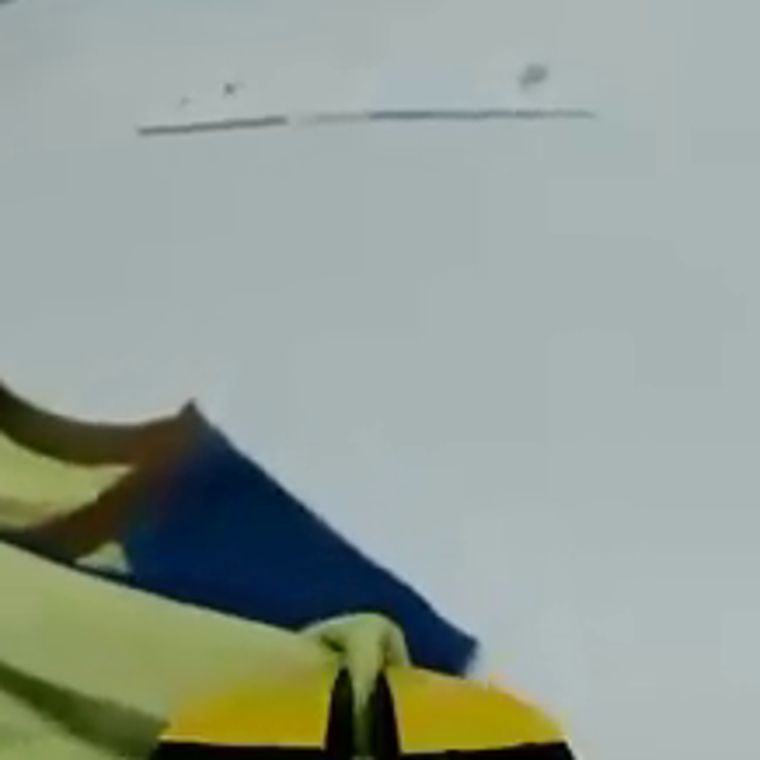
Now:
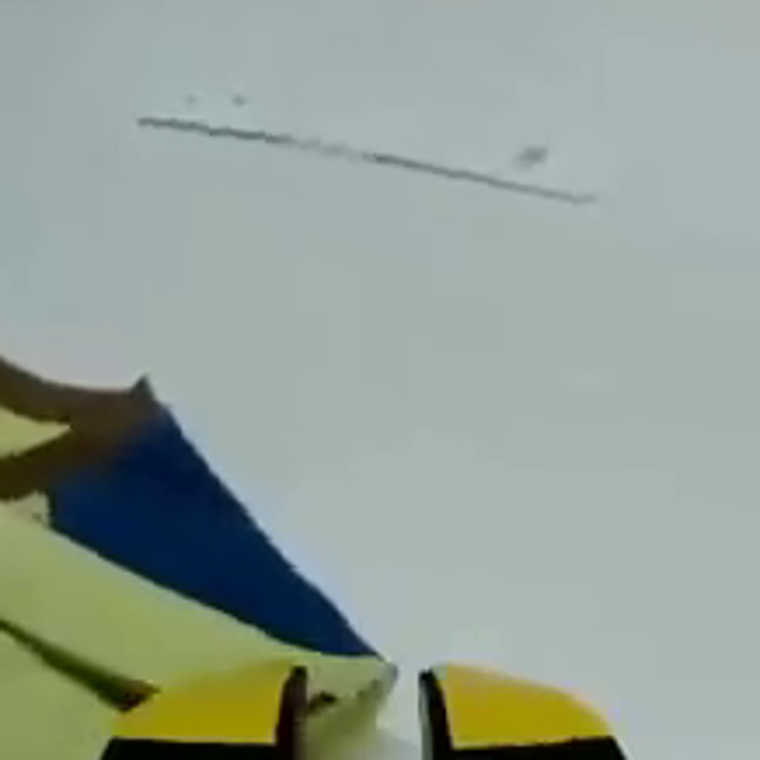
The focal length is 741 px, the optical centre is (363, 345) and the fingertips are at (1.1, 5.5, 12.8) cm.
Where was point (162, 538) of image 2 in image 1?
[238, 556]
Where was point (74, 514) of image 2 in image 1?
[148, 553]
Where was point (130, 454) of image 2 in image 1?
[193, 479]
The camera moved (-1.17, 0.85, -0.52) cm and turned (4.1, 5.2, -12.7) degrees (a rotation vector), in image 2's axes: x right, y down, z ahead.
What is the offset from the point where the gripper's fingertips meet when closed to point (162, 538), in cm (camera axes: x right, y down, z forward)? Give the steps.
Same point in image 1: (238, 556)
Lens distortion: small
Without the rotation = (238, 556) rotated by (-4.1, -5.2, 12.7) degrees = (113, 578)
Parallax in x = 113 − 162 = -49 px
Pixels from centre = 113 − 363 = -250 px
Depth = (focal length × move right − pixels from centre × move ahead) ÷ parallax = (741 × (-1.17) − (-250) × (-0.52)) ÷ (-49) = (-866.97 − 130) ÷ (-49) = -996.97 ÷ (-49) = 20.3 cm
Right of the camera ≈ -5.8 cm
Down from the camera ≈ 5.6 cm
Offset = (right, down, depth) − fingertips = (-5.8, 5.6, 20.3) − (1.1, 5.5, 12.8) = (-6.9, 0.1, 7.5) cm
Would closing now pinch that exact spot? no
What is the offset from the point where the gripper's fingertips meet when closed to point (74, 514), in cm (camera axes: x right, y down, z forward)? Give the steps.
Same point in image 1: (148, 553)
Lens distortion: too large to triangulate
Depth ≈ 20.8 cm
Right of the camera ≈ -8.7 cm
Down from the camera ≈ 5.1 cm
Offset = (right, down, depth) − fingertips = (-8.7, 5.1, 20.8) − (1.1, 5.5, 12.8) = (-9.8, -0.4, 8.0) cm
Would closing now pinch that exact spot? no
